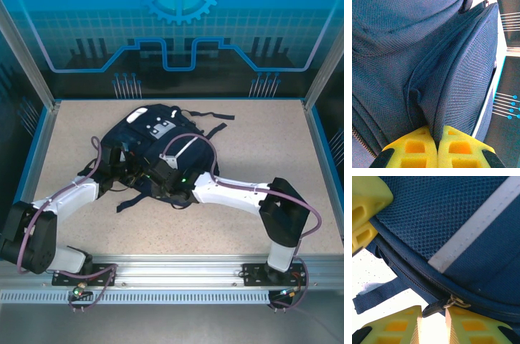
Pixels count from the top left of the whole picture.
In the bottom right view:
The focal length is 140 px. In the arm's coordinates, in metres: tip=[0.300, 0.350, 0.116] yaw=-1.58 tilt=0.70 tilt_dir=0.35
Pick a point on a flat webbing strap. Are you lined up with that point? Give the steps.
Flat webbing strap: pixel (379, 295)
Where the gripper would land if lowered straight down: (453, 298)
Gap right in the picture: about -0.112 m
Gap up in the picture: about 0.003 m
Picture right, in the arm's axes = (cos(yaw), sin(yaw)) = (cos(-1.58), sin(-1.58)) = (-0.009, -1.000)
Picture up, in the arm's axes = (-sin(yaw), cos(yaw)) = (1.000, -0.009)
Move = gap right * picture right + gap up * picture up = -0.112 * (-0.009, -1.000) + 0.003 * (1.000, -0.009) = (0.004, 0.112) m
New position = tip + move = (0.300, 0.350) + (0.004, 0.112) = (0.304, 0.462) m
Length of the move = sqrt(0.004^2 + 0.112^2) = 0.112 m
Lined up (within 0.02 m)? 0.112 >= 0.02, so no
